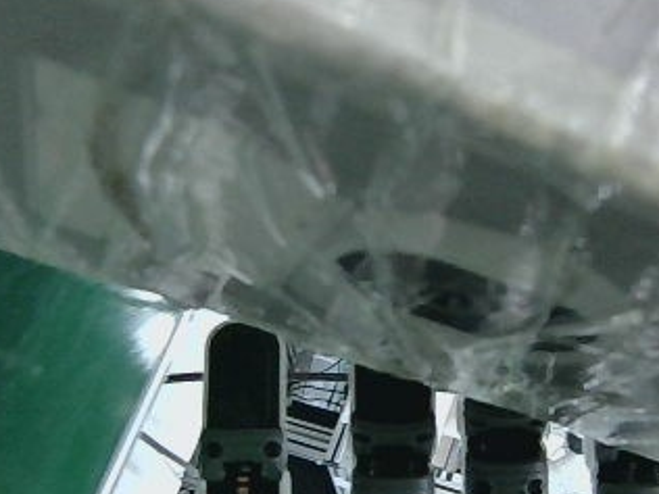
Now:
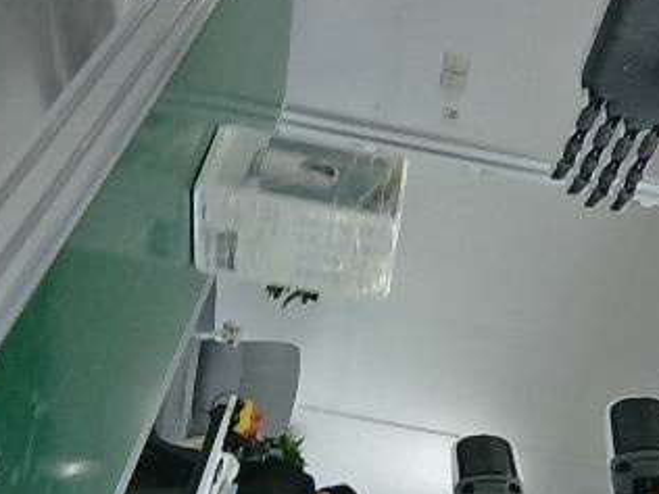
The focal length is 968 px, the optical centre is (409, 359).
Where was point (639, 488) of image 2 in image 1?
on the gripper
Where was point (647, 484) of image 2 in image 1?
on the gripper
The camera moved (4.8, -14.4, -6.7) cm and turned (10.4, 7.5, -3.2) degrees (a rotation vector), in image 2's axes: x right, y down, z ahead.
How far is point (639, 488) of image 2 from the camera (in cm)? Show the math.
Same point in image 1: it moves with the camera, so can't triangulate
Depth by eye ≈ 26.0 cm
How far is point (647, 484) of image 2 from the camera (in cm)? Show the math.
Same point in image 1: it moves with the camera, so can't triangulate
Depth by eye ≈ 26.0 cm
